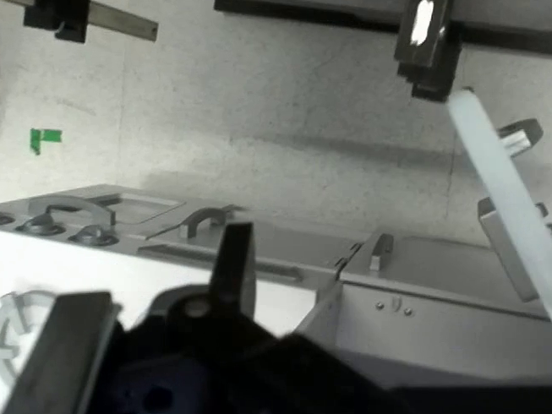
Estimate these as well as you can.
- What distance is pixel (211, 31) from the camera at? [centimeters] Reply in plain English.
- Along the camera's viewing axis, pixel (211, 31) is 104 centimeters out.
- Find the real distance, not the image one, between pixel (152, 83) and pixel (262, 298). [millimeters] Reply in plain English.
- The real-world distance between pixel (152, 83) and pixel (262, 298) is approximately 588 millimeters.
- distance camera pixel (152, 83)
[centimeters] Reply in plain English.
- The depth of pixel (152, 83) is 109 centimeters.
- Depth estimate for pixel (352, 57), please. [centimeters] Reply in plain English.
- Pixel (352, 57) lies at roughly 97 centimeters from the camera.
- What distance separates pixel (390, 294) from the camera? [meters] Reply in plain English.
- From the lens, pixel (390, 294) is about 0.65 meters away.
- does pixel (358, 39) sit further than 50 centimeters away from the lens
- yes
